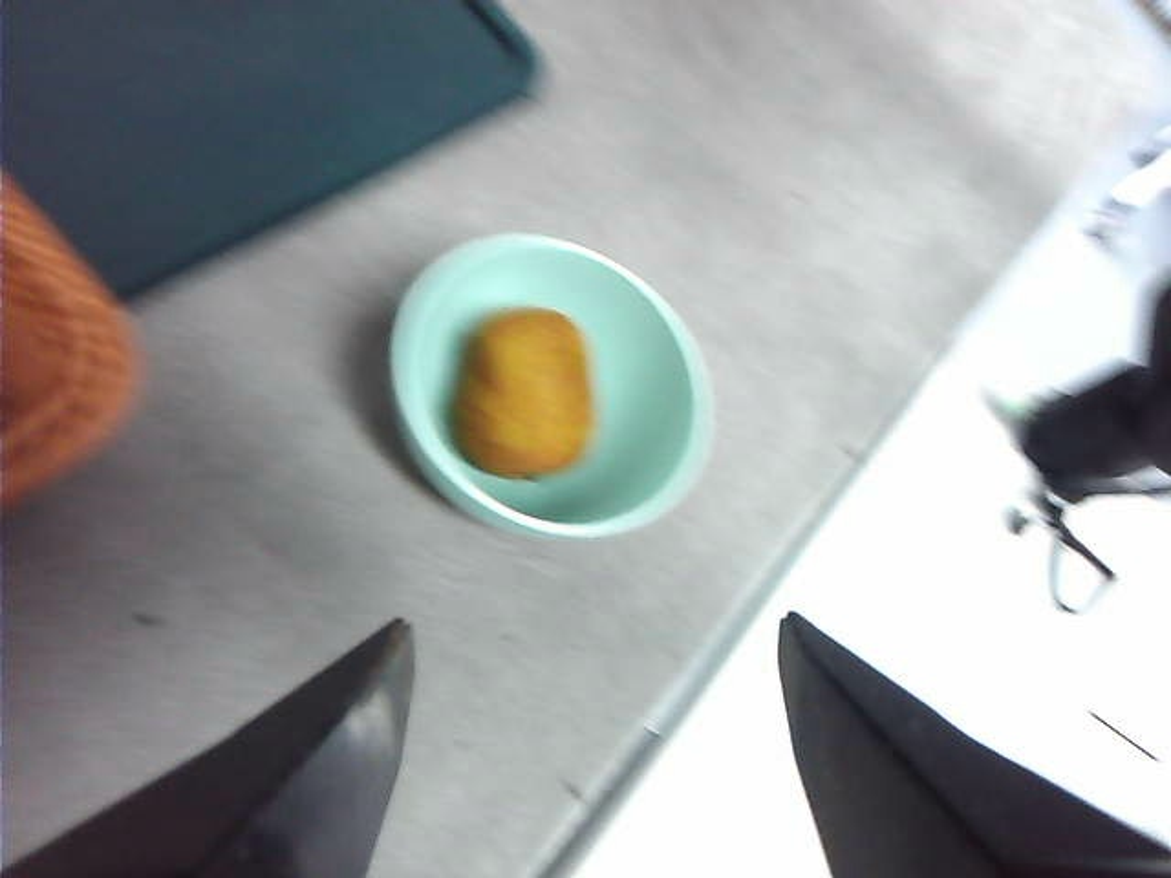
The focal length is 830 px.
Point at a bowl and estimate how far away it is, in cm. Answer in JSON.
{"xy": [644, 458], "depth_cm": 33.9}
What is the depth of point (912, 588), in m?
0.41
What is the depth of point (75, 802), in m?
0.24
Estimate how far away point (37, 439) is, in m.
0.22
